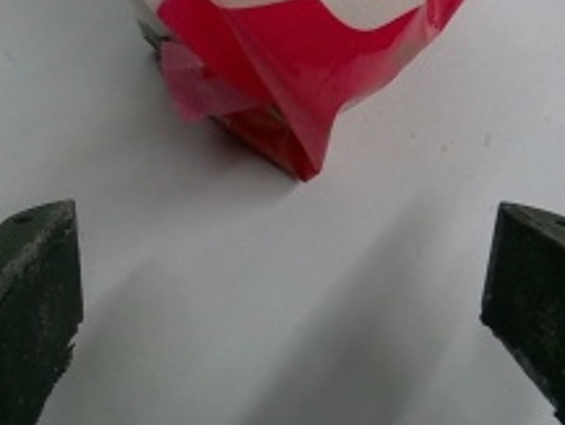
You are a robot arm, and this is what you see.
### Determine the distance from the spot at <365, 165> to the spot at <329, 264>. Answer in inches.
Around 1.1 in, point to point.

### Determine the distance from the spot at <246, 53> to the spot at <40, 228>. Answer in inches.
Around 1.6 in, point to point.

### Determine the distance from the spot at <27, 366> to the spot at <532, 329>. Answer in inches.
Around 2.9 in, point to point.

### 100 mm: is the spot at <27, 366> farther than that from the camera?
No.

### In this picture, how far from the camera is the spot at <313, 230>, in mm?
128 mm from the camera.

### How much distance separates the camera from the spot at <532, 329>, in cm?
Looks like 8.9 cm.

